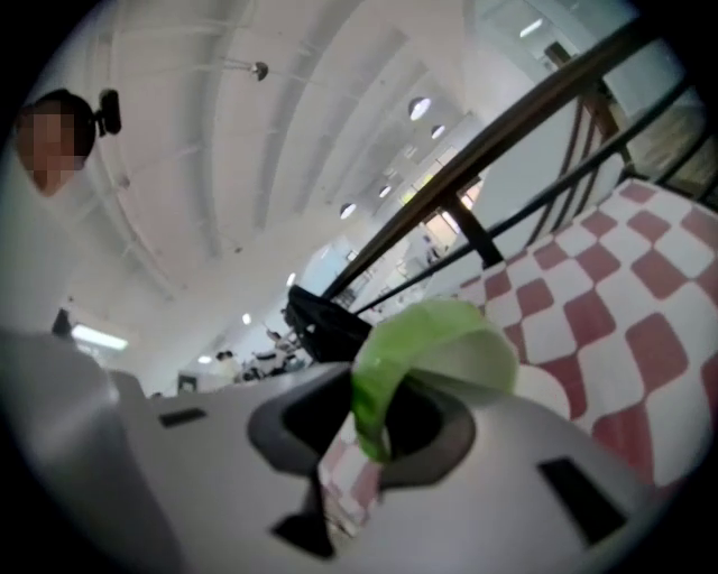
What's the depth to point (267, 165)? 2.97 meters
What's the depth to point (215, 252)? 3.38 meters
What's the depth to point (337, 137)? 3.46 meters
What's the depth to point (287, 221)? 4.82 meters
